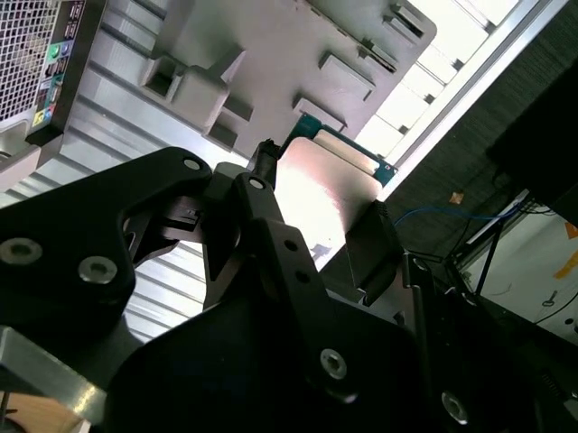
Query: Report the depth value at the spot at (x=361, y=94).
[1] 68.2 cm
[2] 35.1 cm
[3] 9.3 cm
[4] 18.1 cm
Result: [2] 35.1 cm
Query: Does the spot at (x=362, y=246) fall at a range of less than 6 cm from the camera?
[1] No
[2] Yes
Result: [1] No
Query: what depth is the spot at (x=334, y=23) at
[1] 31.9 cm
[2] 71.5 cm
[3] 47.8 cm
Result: [1] 31.9 cm
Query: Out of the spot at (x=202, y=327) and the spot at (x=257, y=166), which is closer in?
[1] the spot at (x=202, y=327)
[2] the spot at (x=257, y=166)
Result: [1] the spot at (x=202, y=327)
